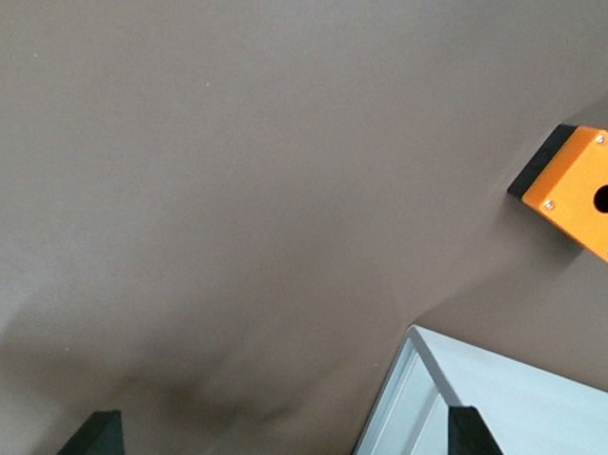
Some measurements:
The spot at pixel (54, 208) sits 45.1 cm from the camera.
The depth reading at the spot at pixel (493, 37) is 42.1 cm.
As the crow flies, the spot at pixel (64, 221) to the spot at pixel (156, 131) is 10.7 cm.
